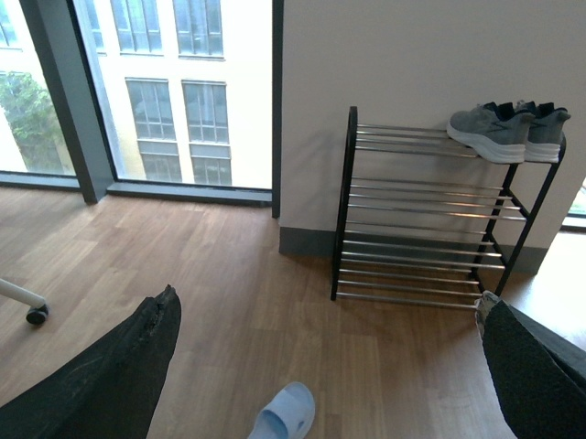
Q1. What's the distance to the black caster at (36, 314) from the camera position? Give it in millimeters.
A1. approximately 990 millimeters

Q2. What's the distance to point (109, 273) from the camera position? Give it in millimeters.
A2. approximately 1171 millimeters

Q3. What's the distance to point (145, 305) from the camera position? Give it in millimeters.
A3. approximately 87 millimeters

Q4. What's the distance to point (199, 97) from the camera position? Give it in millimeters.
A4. approximately 1466 millimeters

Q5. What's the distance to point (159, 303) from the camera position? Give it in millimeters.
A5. approximately 88 millimeters

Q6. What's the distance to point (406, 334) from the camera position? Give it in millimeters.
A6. approximately 968 millimeters

